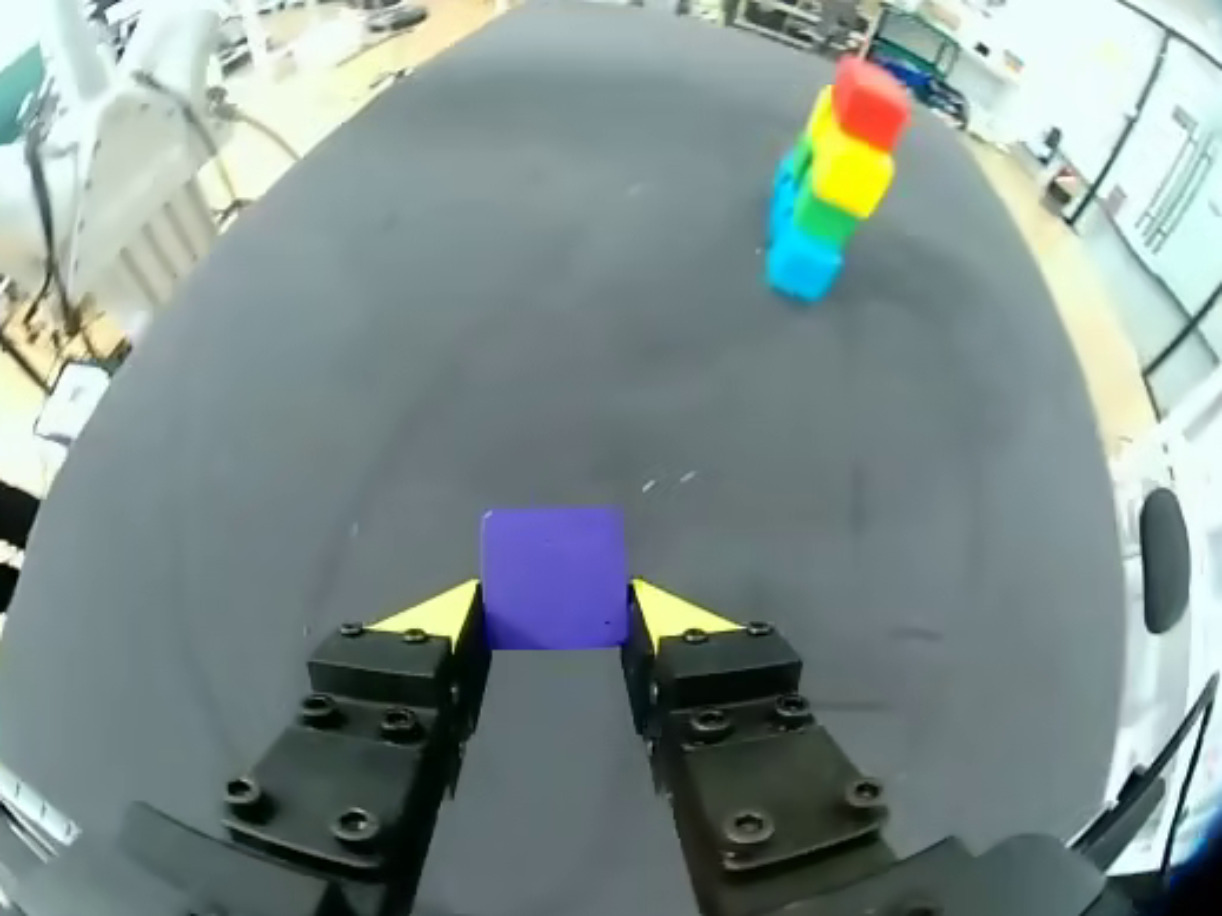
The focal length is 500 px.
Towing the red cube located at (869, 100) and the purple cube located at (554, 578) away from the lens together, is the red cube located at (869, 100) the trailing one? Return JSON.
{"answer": "no"}
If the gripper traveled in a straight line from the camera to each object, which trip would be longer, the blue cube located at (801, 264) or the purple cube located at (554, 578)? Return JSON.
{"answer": "the blue cube"}
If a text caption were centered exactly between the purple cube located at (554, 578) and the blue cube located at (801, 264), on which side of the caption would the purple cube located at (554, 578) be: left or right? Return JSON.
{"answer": "left"}
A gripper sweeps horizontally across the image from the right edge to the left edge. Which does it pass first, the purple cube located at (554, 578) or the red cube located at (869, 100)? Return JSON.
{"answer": "the red cube"}
